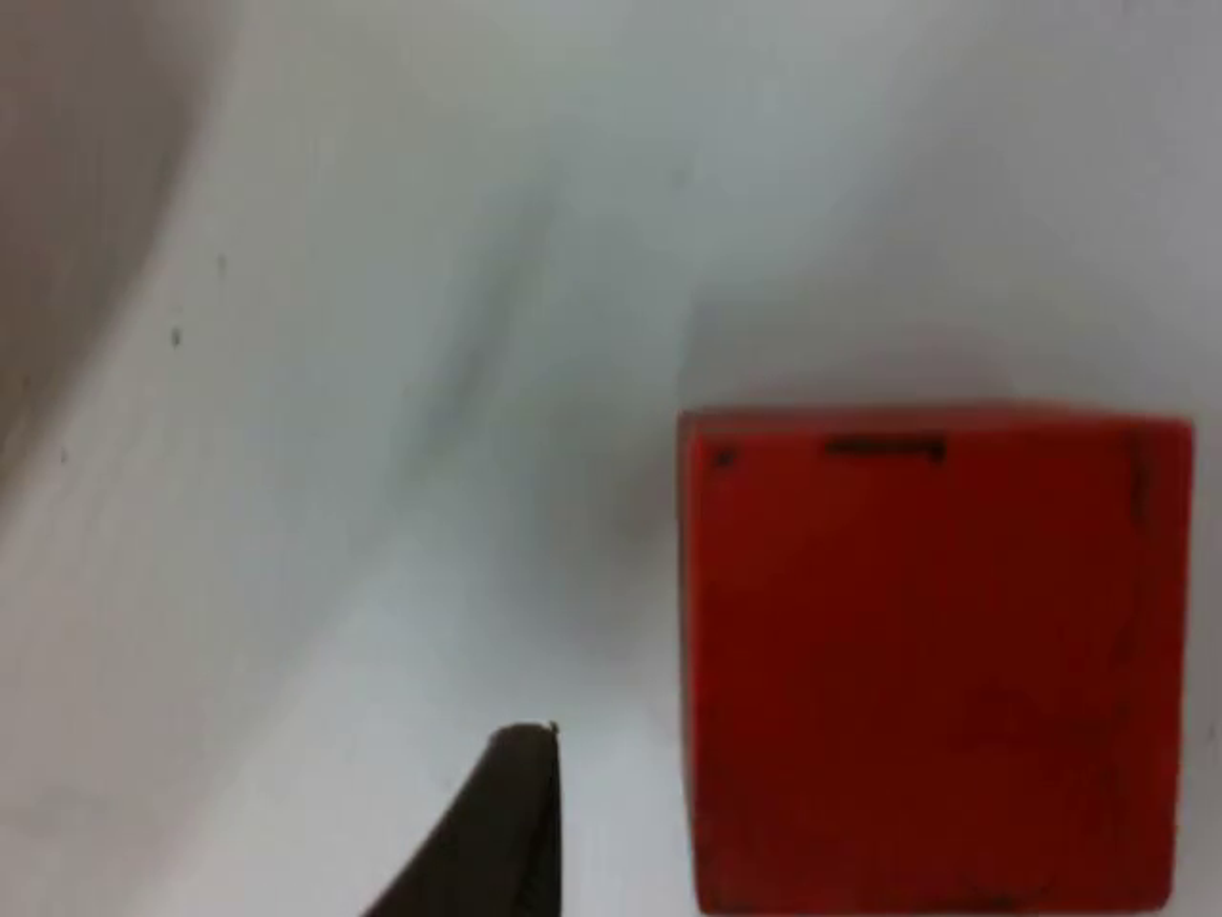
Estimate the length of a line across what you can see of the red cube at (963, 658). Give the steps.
Real size: about 5.0 cm
Edges: (686, 661), (1182, 656)
Size in the image = sqrt((1182 - 686)^2 + (661 - 656)^2) = 496 px
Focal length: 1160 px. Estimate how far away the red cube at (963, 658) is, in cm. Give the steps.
Depth = focal length * real size / size in the image = 1160 * 5.0 / 496 = 11.7 cm
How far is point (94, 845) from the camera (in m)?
0.176
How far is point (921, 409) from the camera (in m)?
0.157
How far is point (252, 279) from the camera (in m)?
0.167
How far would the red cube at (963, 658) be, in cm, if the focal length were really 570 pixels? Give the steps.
Depth = focal length * real size / size in the image = 570 * 5.0 / 496 = 5.7 cm
